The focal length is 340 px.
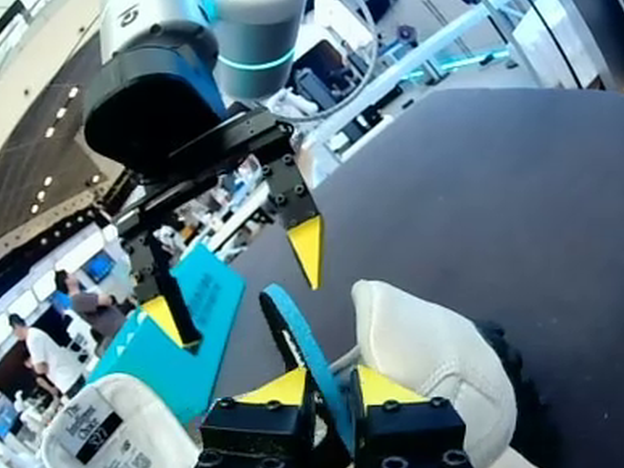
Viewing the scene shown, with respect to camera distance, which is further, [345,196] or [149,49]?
[345,196]

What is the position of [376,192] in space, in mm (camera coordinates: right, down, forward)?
(108, -69, 562)

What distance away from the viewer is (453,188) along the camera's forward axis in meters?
0.381

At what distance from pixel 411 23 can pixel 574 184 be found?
5160 mm

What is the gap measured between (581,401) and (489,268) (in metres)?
0.140

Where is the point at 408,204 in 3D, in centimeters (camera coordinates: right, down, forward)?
(12.9, -4.0, 44.1)

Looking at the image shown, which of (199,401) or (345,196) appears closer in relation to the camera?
(199,401)

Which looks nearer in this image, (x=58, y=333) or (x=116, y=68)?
(x=116, y=68)

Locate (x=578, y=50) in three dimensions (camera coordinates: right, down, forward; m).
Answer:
(1.358, -0.966, 1.170)

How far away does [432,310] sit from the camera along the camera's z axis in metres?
0.117

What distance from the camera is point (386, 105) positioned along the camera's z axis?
4657 mm

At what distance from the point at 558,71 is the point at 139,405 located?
207.7cm

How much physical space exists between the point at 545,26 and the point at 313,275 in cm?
182.0

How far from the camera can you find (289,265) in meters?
0.612

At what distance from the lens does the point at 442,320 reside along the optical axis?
0.114 meters

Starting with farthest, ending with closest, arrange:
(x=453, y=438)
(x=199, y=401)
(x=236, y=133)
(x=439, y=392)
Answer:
(x=199, y=401) → (x=236, y=133) → (x=439, y=392) → (x=453, y=438)

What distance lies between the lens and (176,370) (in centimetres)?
41.8

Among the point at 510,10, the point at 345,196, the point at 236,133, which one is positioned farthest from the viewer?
the point at 510,10

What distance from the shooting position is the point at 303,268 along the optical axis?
18.1 cm

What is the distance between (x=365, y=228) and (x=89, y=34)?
20.926 feet

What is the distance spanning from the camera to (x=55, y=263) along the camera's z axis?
227.27 inches

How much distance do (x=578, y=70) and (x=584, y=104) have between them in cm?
161.5

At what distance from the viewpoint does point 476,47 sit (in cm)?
362.8
